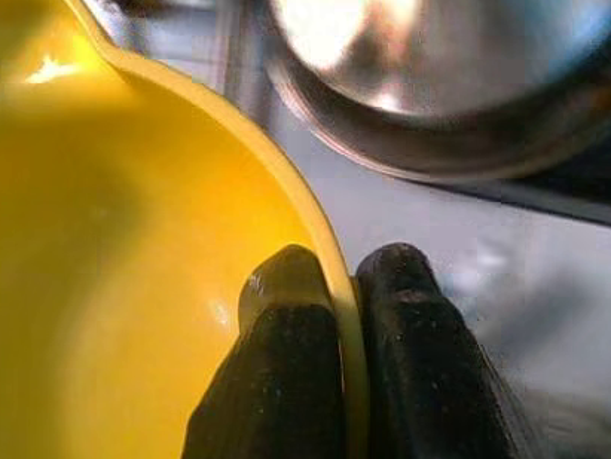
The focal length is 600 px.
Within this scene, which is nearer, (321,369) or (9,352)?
(321,369)

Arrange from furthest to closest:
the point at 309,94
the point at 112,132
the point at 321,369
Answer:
1. the point at 309,94
2. the point at 112,132
3. the point at 321,369

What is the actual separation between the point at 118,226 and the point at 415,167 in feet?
0.923

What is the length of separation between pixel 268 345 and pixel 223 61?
0.373m

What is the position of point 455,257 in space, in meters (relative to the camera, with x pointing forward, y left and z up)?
(0.428, -0.106, -0.020)

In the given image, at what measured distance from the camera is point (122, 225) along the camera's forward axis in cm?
13.6

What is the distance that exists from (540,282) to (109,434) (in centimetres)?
35.4

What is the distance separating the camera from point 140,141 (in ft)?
0.401

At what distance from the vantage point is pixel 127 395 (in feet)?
0.439

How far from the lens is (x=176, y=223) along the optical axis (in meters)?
0.131

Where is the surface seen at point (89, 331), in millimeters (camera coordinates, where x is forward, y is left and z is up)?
(138, 51, -24)

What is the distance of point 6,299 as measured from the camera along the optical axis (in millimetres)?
143

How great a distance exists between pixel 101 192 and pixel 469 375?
9.8 centimetres

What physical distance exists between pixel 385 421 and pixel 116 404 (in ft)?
0.292

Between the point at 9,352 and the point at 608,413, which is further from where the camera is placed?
the point at 608,413

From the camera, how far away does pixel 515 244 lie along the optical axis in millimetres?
421

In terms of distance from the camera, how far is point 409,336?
68mm

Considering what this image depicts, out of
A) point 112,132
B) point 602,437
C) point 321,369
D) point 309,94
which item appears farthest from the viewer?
point 309,94

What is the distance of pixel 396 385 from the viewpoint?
0.064 metres

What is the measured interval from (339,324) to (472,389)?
21 millimetres

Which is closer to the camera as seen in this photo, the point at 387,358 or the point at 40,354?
the point at 387,358

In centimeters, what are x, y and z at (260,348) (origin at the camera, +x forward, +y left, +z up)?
(6.7, 0.5, -1.3)

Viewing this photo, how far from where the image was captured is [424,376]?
0.063 meters
